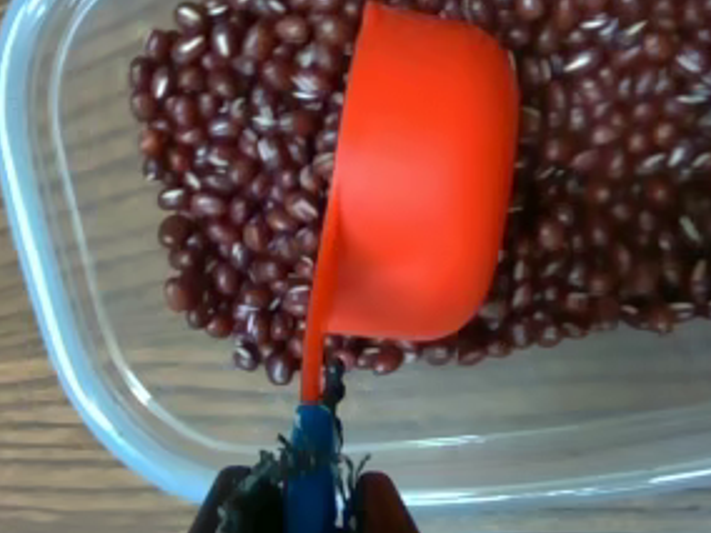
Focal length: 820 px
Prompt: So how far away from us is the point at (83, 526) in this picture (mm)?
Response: 263mm

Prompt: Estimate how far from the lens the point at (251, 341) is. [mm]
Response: 184mm

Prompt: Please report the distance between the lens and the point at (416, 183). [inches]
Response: 5.4in

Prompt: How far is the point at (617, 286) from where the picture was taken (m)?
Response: 0.169m

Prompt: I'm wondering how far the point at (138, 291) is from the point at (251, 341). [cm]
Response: 6.8cm

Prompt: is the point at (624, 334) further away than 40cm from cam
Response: No

